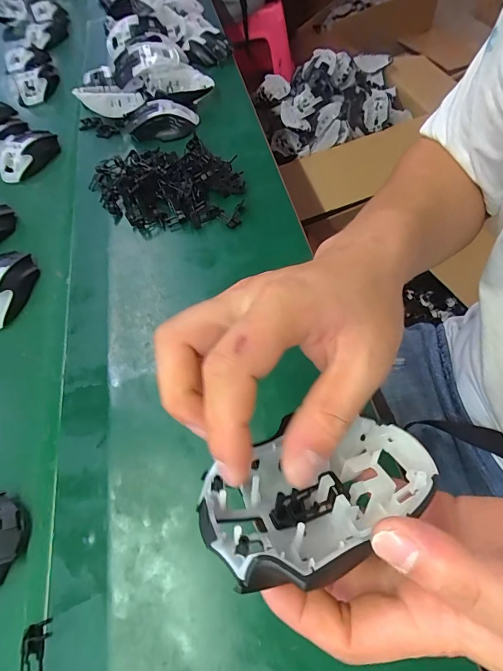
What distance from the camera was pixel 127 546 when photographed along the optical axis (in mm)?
304

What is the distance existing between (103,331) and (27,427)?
0.401ft

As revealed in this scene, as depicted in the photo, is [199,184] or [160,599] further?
[199,184]

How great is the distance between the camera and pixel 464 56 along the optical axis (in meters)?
1.56

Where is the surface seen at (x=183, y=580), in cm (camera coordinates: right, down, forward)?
(-5.3, 19.1, 28.9)

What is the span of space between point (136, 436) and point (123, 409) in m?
0.03

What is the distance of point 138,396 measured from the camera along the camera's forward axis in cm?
37.3

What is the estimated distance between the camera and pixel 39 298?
462 millimetres

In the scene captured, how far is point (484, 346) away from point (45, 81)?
83.9 centimetres

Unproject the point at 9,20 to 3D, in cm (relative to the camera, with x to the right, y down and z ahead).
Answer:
(-56.1, -73.0, 86.0)

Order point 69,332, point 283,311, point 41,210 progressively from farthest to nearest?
point 41,210 → point 69,332 → point 283,311

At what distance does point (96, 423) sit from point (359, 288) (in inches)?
11.44

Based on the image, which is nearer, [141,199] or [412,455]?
[412,455]

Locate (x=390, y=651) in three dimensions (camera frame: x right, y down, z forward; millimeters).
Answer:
(55, 125, 147)

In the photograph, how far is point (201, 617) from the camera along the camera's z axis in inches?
10.82

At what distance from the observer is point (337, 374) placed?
176 mm

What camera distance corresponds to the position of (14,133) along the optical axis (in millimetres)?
598

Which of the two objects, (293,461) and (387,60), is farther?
(387,60)

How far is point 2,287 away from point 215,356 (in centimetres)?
40.6

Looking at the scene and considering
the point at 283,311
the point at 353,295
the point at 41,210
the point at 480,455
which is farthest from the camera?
the point at 41,210

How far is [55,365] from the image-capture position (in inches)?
16.01

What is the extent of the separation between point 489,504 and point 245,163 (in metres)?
0.48

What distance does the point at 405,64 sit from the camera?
3.604 feet
